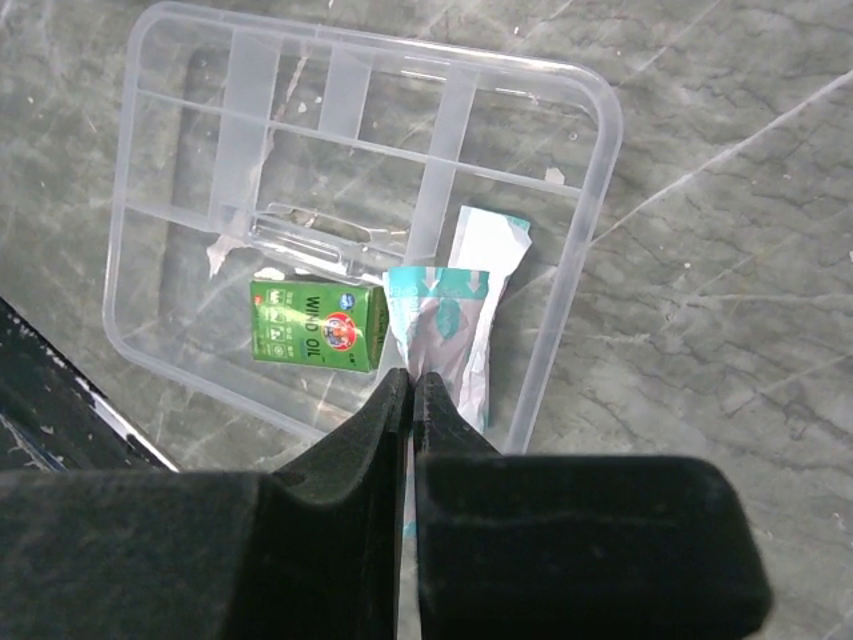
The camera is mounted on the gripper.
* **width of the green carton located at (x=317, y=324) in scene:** 3 cm
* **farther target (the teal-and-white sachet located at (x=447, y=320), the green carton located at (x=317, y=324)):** The green carton
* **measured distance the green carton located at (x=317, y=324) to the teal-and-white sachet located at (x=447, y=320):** 8 cm
